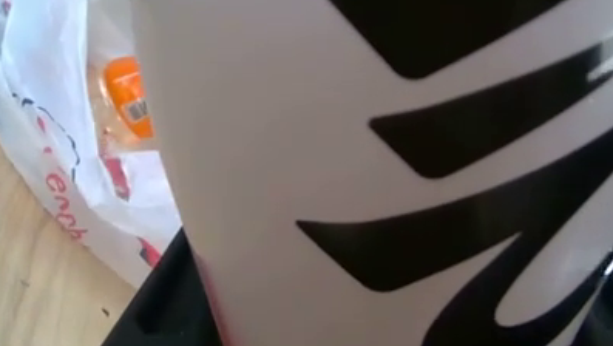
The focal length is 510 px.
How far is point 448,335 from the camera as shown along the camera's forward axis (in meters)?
0.062

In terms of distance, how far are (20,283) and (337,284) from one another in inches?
8.79

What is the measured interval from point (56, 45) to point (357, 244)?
0.297 metres

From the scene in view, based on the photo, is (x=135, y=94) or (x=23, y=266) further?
(x=135, y=94)

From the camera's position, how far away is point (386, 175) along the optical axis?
0.052 meters

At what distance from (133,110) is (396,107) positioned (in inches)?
16.09

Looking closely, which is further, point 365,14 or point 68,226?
point 68,226

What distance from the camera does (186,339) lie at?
3.14 inches

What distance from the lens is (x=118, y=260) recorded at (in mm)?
304

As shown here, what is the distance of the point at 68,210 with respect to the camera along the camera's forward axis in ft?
0.919

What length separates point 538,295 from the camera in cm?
6.1

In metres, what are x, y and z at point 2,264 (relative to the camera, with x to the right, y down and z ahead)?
(-0.135, 0.041, 0.228)

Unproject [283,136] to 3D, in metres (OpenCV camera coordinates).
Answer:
(-0.002, -0.004, 0.053)

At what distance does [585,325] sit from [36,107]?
0.266 metres

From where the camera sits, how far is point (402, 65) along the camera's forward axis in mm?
47

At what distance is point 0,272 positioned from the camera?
225 millimetres

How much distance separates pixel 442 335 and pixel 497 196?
2.1cm

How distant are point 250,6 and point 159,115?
0.068ft

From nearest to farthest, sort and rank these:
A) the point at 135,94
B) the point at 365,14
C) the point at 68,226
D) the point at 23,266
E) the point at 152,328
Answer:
the point at 365,14 → the point at 152,328 → the point at 23,266 → the point at 68,226 → the point at 135,94

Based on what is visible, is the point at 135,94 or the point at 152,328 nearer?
the point at 152,328

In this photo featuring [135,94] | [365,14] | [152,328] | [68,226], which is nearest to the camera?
[365,14]

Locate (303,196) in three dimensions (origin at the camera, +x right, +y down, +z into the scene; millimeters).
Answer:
(0, 3, 55)

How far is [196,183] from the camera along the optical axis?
0.062 m
